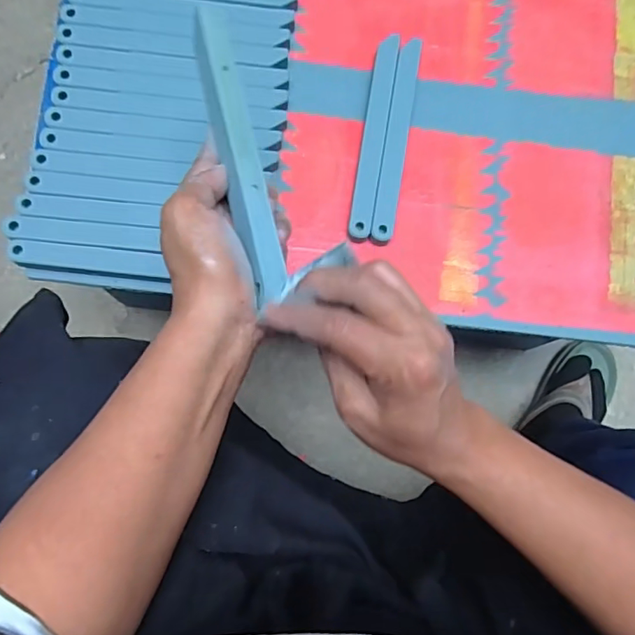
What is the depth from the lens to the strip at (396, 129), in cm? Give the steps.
Edges: (412, 39), (380, 244)
True size across the view: about 19.0 cm
Size in pixels = sqrt((412 - 380)^2 + (244 - 39)^2) = 207 px
Focal length: about 520 px
Depth = focal length * true size / size in pixels = 520 * 19.0 / 207 = 47.7 cm
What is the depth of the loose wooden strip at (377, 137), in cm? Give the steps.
Edges: (390, 35), (357, 240)
True size across the view: about 19.0 cm
Size in pixels = sqrt((390 - 357)^2 + (240 - 35)^2) = 208 px
Depth = focal length * true size / size in pixels = 520 * 19.0 / 208 = 47.5 cm
